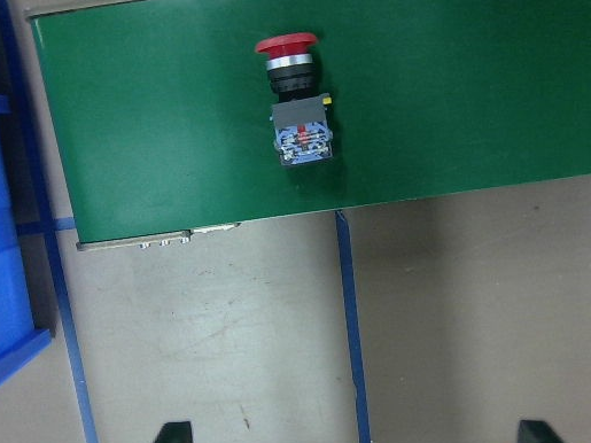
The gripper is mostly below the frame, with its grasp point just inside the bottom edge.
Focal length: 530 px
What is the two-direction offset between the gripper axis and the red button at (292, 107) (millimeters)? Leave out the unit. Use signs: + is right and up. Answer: -29, 122
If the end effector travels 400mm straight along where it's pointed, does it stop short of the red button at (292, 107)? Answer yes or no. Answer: No
